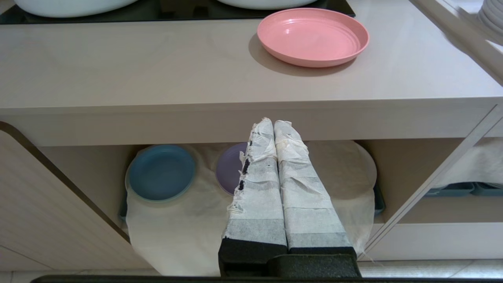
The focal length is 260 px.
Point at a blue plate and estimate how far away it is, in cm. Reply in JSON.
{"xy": [162, 171], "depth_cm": 76.8}
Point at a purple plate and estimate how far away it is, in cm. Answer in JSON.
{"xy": [230, 166], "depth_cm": 77.5}
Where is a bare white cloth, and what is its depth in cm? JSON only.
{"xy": [177, 232], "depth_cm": 71.3}
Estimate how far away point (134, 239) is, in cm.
71.8
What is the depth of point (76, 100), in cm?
37.8
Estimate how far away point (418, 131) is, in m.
0.438
